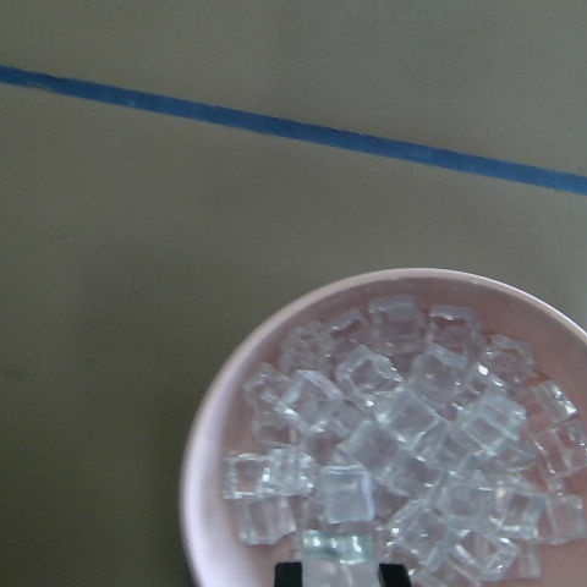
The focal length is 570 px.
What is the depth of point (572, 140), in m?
0.318
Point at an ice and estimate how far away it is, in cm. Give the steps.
Location: (346, 486)
Edges: (345, 466), (348, 521)
Size in pixels = sqrt((348 - 345)**2 + (521 - 466)**2) = 55 px
Physical size ~ 2.7 cm
Distance from the camera = focal length * physical size / size in pixels = 570 * 2.7 / 55 = 28.0 cm
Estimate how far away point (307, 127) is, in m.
0.324
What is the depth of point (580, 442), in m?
0.273
